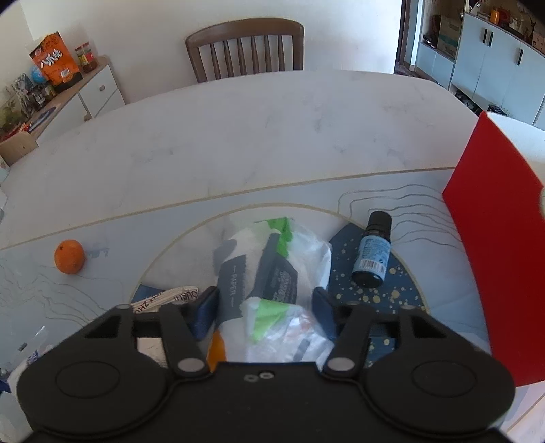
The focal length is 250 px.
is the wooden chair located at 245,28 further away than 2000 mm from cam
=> No.
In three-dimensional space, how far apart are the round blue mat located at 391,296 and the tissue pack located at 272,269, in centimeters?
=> About 12.1 cm.
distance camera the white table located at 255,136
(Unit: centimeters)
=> Roughly 29.7 cm from the viewpoint.
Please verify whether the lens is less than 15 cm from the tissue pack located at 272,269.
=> Yes.
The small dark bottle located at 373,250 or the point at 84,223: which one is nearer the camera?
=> The small dark bottle located at 373,250 sits closer.
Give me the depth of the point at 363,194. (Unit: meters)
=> About 0.233 m.
